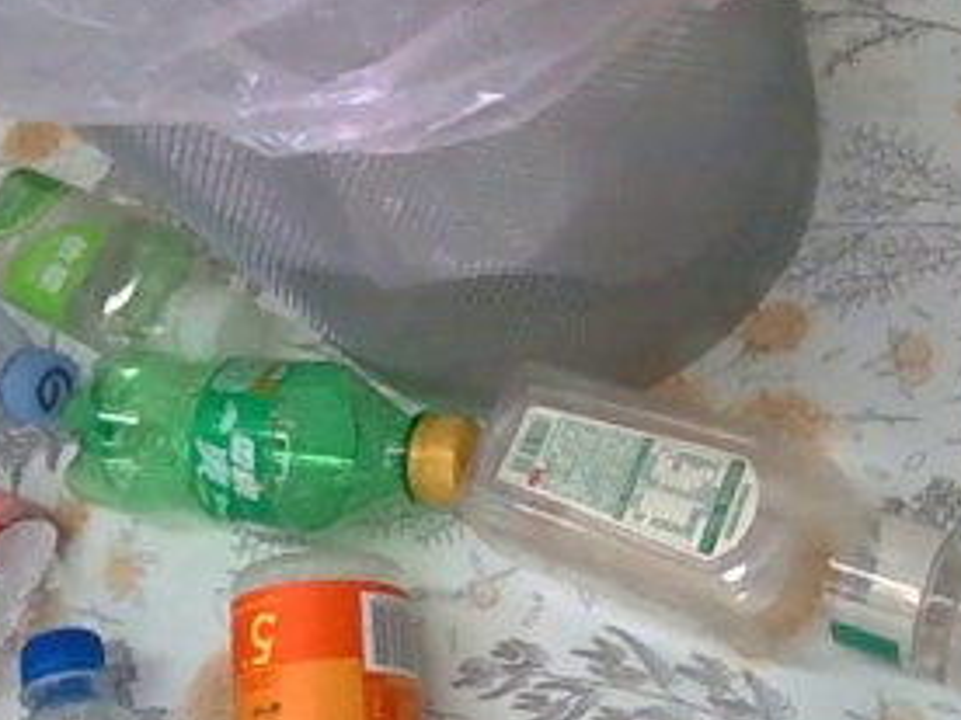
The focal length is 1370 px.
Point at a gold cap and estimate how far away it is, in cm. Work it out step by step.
Location: (443, 440)
Opposite edges: (443, 415), (443, 506)
Size in pixels = 506 - 415 = 91 px
Physical size ≈ 3.0 cm
Depth = focal length × physical size / size in pixels = 1370 × 3.0 / 91 = 45.2 cm
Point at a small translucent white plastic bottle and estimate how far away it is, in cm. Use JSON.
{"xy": [325, 659], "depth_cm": 40.4}
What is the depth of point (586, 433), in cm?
41.0
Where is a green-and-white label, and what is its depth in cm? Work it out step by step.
Location: (673, 492)
Opposite edges: (516, 438), (754, 517)
Size in pixels = √((754 - 516)² + (517 - 438)²) = 251 px
Physical size ≈ 7.5 cm
Depth = focal length × physical size / size in pixels = 1370 × 7.5 / 251 = 40.9 cm
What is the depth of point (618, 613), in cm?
43.7
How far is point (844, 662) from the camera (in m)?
0.400
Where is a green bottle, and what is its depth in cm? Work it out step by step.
Location: (287, 446)
Opposite edges: (266, 522), (275, 362)
Size in pixels = √((275 - 266)² + (522 - 362)²) = 160 px
Physical size ≈ 5.5 cm
Depth = focal length × physical size / size in pixels = 1370 × 5.5 / 160 = 47.1 cm
